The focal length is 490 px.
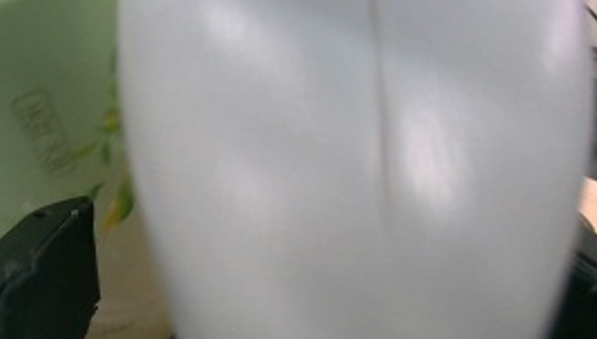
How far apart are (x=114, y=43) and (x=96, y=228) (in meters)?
0.065

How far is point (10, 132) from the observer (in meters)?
0.098

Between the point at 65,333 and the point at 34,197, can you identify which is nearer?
the point at 65,333

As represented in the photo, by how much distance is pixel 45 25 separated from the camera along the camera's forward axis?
88 millimetres

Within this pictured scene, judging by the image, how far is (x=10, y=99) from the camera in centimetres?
9.3

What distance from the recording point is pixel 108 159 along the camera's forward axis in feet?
0.391

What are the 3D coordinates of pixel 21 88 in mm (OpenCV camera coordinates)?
(-56, -16, 92)

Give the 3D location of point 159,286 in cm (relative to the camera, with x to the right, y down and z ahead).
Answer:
(-5.3, 4.4, 17.7)

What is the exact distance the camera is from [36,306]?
0.067 m

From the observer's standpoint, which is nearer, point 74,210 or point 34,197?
point 74,210

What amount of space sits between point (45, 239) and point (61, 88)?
39 mm

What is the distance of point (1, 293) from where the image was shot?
0.197 ft

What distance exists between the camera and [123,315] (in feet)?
0.571

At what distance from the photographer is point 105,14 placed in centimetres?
9.9

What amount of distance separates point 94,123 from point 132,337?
117 millimetres

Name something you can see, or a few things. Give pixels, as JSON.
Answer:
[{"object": "white spray bottle", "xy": [364, 183]}]
